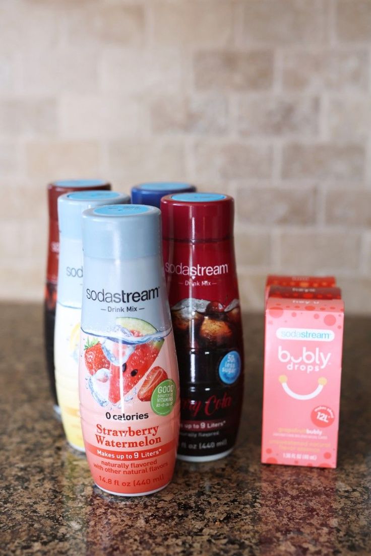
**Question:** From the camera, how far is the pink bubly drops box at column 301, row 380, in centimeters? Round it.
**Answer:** Roughly 74 cm

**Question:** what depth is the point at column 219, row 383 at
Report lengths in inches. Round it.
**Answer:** Roughly 30 in

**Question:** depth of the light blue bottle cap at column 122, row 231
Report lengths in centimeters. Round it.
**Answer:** Roughly 67 cm

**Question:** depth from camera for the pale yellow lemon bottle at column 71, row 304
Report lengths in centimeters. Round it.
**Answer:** Roughly 76 cm

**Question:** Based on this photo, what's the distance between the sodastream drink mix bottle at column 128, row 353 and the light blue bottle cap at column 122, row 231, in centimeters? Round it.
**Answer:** Roughly 9 cm

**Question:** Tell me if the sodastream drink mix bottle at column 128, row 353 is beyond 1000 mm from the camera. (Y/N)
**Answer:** N

